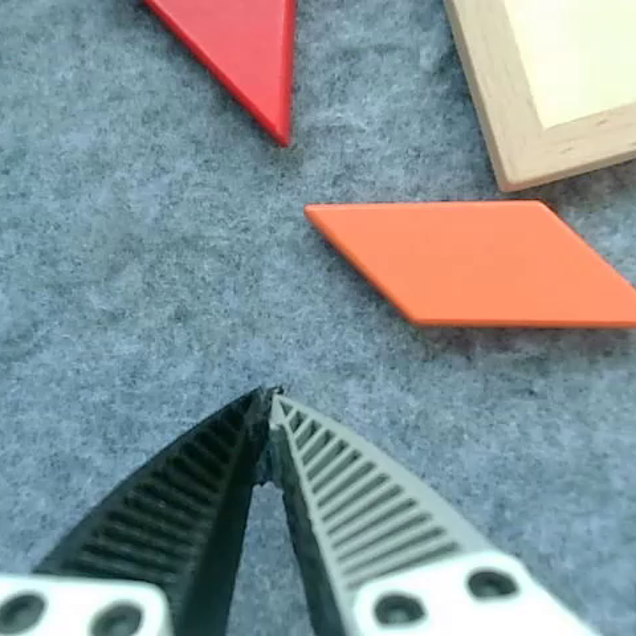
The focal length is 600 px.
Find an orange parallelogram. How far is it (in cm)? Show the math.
Pixel: (496, 264)
Edge pixels: (485, 325), (486, 203)
Span in the image = sqrt((486 - 485)^2 + (325 - 203)^2) = 122 px
True span ≈ 2.5 cm
Distance from the camera = focal length * true span / span in the image = 600 * 2.5 / 122 = 12.3 cm
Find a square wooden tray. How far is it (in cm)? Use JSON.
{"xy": [587, 85], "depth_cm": 12.6}
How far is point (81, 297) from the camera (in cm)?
14.3
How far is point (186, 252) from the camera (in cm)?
14.0
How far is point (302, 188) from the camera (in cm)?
13.6
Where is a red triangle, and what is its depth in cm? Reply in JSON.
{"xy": [243, 39], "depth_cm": 13.1}
